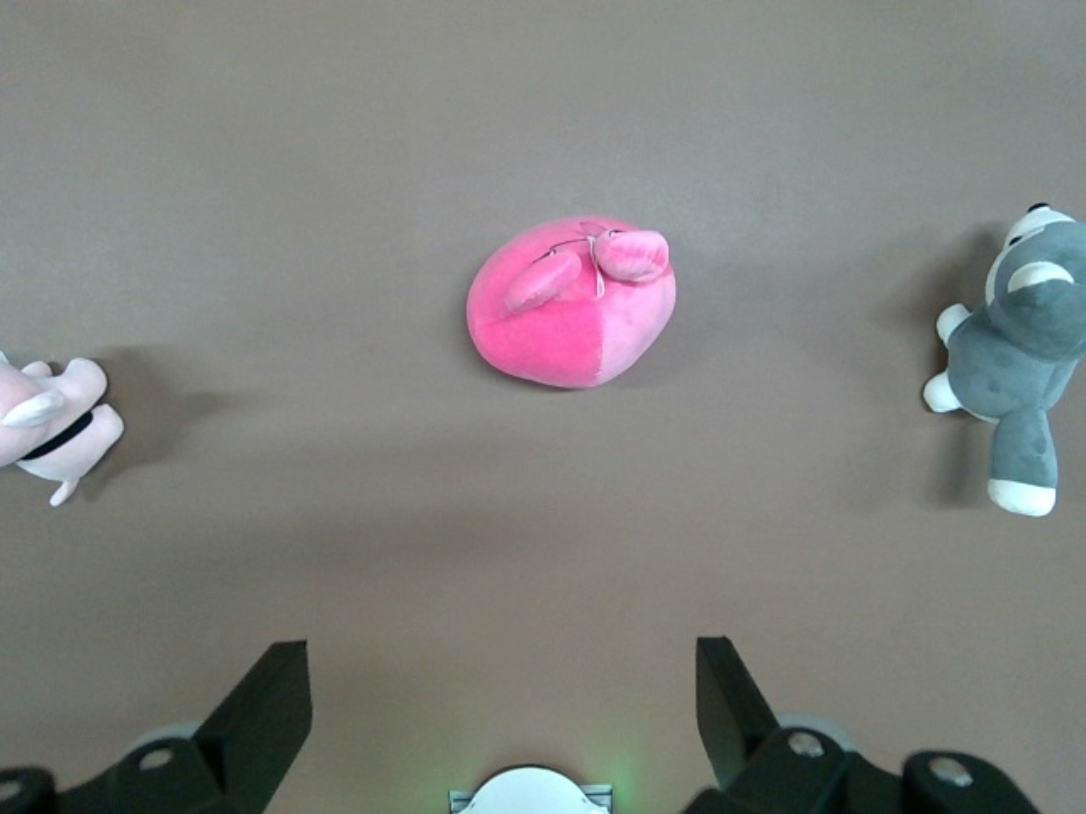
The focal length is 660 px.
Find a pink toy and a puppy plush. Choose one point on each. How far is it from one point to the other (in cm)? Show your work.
Pink toy: at (574, 304), depth ≈ 55.1 cm
Puppy plush: at (48, 424), depth ≈ 58.0 cm
Gap across the image ≈ 47.8 cm
Depth gap = 58.0 - 55.1 = 2.9 cm
Distance = sqrt(gap across the image^2 + depth gap^2) = sqrt(47.8^2 + 2.9^2) = 47.9 cm
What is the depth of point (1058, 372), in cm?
58.3
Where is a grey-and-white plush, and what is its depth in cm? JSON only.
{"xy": [1020, 346], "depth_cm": 57.8}
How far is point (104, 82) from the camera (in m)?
0.629
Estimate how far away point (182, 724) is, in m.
0.720
